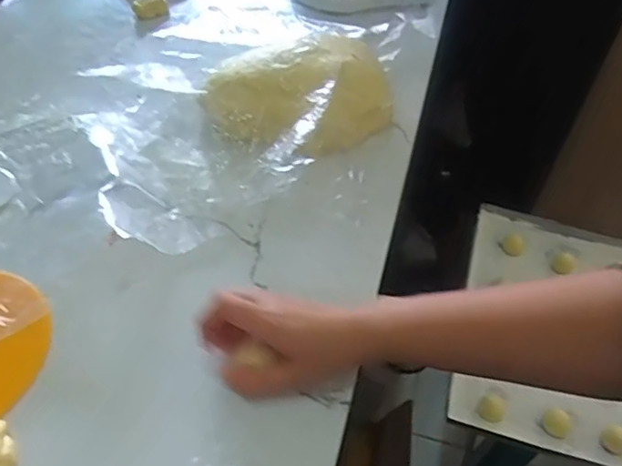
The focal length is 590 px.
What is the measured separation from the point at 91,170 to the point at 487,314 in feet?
1.270

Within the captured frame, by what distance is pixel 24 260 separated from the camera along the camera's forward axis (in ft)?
1.659

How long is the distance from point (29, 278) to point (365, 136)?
348 mm

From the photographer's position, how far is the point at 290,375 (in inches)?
17.44

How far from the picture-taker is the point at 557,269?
3.072 feet

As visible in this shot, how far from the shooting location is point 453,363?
0.419 meters

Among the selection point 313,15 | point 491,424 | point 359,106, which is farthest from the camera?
point 313,15

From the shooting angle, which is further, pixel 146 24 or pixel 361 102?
pixel 146 24

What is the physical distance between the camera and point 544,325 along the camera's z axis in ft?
1.257

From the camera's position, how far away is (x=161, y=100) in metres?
0.602

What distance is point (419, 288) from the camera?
1.495 meters

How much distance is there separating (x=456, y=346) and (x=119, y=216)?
11.74 inches

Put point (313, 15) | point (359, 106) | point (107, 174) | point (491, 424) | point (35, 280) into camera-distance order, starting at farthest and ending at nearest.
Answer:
point (313, 15) → point (491, 424) → point (359, 106) → point (107, 174) → point (35, 280)

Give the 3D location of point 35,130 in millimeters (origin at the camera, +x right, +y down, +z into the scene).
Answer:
(-295, -110, 626)

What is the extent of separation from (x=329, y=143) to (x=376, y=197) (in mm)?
71

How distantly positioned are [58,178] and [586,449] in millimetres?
684

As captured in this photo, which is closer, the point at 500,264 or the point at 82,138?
the point at 82,138

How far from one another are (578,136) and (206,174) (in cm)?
96.9

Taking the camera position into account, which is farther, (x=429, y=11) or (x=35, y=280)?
(x=429, y=11)

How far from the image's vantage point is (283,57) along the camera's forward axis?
0.626m

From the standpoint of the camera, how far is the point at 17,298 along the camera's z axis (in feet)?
1.568

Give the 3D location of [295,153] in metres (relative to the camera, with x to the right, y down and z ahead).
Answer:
(-0.015, -0.075, 0.559)

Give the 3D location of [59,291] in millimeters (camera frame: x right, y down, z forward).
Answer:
(-208, 49, 484)
